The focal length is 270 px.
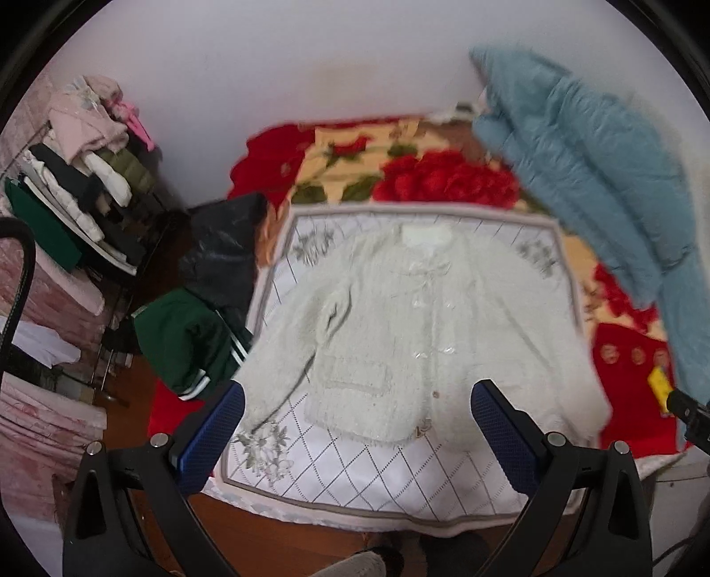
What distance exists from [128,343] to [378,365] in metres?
1.49

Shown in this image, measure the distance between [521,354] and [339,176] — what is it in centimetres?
79.9

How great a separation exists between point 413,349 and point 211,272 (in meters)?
0.58

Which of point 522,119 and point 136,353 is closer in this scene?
point 522,119

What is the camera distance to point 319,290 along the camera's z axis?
26.61 inches

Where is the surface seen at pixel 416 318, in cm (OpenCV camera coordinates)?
(13.2, 4.4, 61.2)

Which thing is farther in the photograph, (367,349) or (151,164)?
(151,164)

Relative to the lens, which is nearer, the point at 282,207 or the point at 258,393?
the point at 258,393

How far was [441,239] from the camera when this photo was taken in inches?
27.07

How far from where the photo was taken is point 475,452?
485mm

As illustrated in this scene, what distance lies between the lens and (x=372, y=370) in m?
0.57

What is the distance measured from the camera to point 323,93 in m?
1.06

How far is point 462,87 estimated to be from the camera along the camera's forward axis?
0.98m

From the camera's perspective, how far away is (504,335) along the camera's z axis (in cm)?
58.8

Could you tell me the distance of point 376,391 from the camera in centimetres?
55.5

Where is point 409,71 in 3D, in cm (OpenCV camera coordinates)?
(24.4, -107.8, 94.0)

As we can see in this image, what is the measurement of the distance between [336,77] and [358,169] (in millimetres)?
609

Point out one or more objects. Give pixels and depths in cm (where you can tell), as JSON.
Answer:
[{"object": "blue fluffy blanket", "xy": [599, 178]}, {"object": "red floral blanket", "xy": [444, 178], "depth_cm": 83.9}, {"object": "white fuzzy cardigan", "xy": [400, 320], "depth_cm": 61.4}, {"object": "clothes rack", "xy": [89, 178]}, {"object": "white quilted mat", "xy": [355, 462], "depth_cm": 50.1}]
